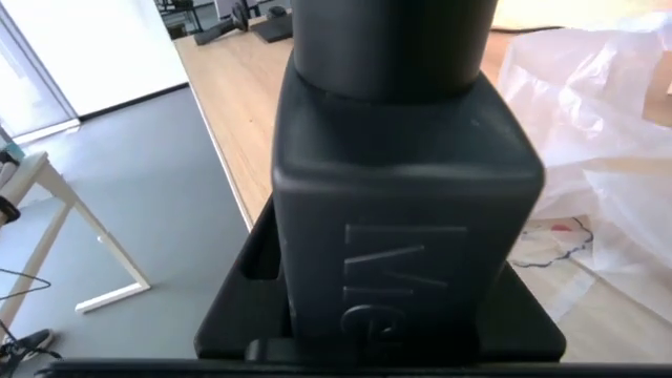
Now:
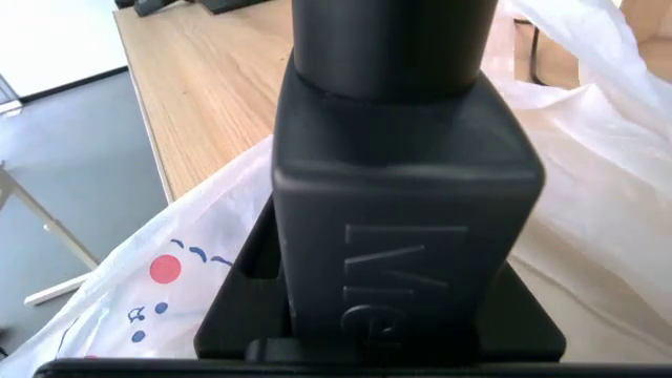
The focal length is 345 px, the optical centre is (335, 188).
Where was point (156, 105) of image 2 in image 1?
[225, 133]
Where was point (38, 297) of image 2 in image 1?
[88, 305]
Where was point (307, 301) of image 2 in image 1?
on the gripper
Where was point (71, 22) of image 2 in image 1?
[127, 48]
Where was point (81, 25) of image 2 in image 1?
[135, 50]
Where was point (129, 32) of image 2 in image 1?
[190, 60]
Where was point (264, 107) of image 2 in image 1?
hidden
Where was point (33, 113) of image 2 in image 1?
[90, 131]
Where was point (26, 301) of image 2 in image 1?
[77, 308]
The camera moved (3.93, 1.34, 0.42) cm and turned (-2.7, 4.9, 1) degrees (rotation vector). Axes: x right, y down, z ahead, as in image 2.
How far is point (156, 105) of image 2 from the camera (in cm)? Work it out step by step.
Match in image 1: (225, 133)
Lens distortion: small
Without the rotation = (225, 133) rotated by (2.7, -4.9, -1) degrees = (189, 116)
Shift in x = 189 - 156 = 33 px
Pixels from centre = 189 - 335 = -146 px
Depth = (focal length * move right - pixels from centre * move ahead) / shift = (345 * 3.93 - (-146) * 0.42) / 33 = (1355.85 - (-61.32)) / 33 = 1417.17 / 33 = 42.9 cm
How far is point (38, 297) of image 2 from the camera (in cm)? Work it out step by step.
Match in image 1: (88, 305)
Lens distortion: small
Without the rotation = (88, 305) rotated by (2.7, -4.9, -1) degrees = (47, 299)
Shift in x = 47 - 38 = 9 px, too small to triangulate
Estimated depth: about 141.0 cm
